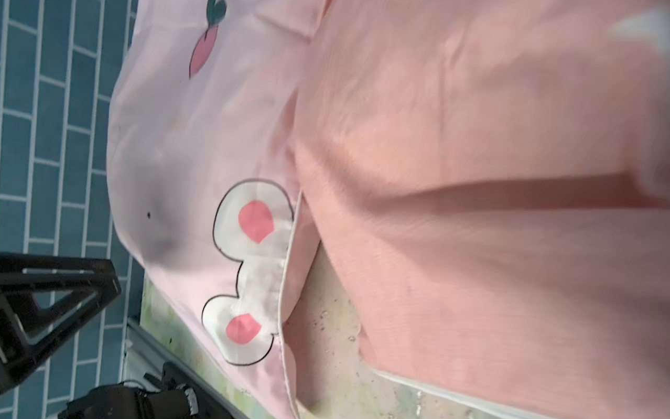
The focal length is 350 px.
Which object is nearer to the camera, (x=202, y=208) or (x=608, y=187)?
(x=608, y=187)

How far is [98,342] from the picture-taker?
65.8cm

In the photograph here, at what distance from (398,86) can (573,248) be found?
0.10 metres

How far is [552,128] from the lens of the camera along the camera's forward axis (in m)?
0.14

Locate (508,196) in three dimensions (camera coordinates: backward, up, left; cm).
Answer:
(-15.2, 0.4, -7.2)

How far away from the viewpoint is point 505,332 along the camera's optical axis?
16.2 centimetres

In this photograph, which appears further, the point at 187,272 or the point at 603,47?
the point at 187,272

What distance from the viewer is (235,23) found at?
0.989 feet

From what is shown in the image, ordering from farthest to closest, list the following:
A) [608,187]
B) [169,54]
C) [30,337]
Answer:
1. [169,54]
2. [30,337]
3. [608,187]

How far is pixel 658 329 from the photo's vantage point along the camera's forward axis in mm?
122

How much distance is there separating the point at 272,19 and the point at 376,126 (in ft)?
0.48

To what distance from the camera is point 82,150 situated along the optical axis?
631 millimetres

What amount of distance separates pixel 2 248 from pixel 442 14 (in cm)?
71.4

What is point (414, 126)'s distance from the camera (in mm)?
181

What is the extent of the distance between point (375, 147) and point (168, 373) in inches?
20.26

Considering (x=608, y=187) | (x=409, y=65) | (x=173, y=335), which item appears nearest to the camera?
(x=608, y=187)

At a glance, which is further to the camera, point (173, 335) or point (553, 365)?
point (173, 335)

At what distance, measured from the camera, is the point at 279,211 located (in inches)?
11.22

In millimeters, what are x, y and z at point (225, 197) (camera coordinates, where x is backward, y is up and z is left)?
(-288, 7, 90)

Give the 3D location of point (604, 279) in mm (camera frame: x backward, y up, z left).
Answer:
(-131, -25, -99)

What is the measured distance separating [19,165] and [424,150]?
682 millimetres

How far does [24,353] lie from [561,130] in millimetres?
302

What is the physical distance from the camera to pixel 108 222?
0.66m
